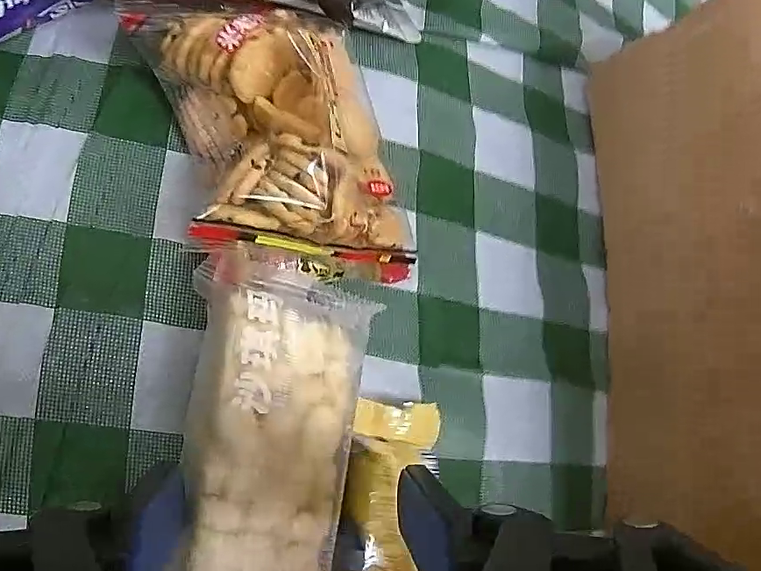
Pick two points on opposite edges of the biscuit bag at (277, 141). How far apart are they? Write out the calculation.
Physical span ≈ 5.5 cm
Edge pixels: (209, 163), (372, 112)
Apparent span = √((372 − 209)² + (163 − 112)²) = 171 px
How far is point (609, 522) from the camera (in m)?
0.24
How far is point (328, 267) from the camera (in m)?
0.20
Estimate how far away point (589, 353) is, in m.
0.26
